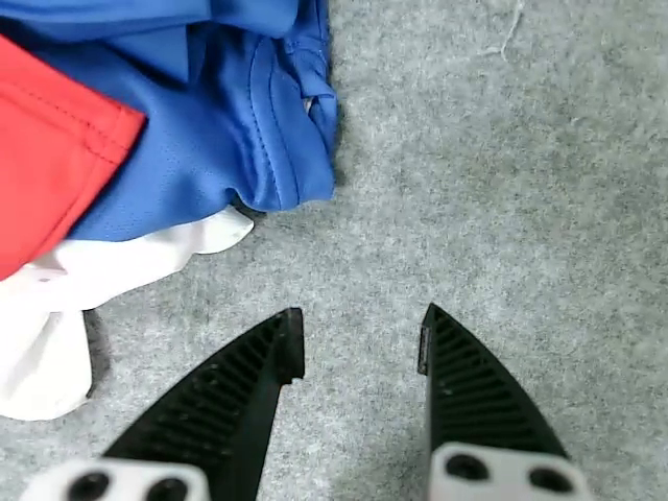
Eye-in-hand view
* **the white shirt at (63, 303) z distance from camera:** 20.0 cm
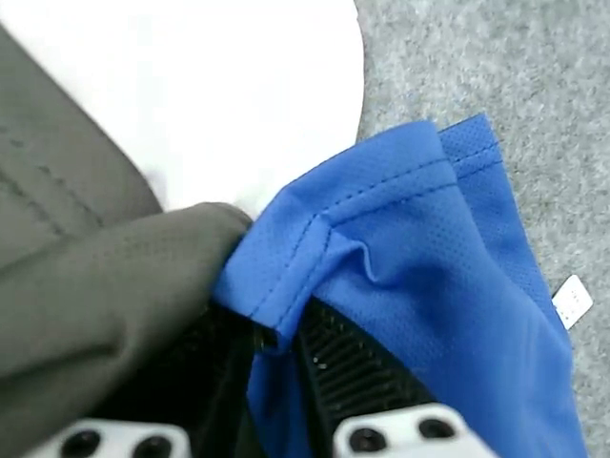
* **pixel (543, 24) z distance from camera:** 15.5 cm
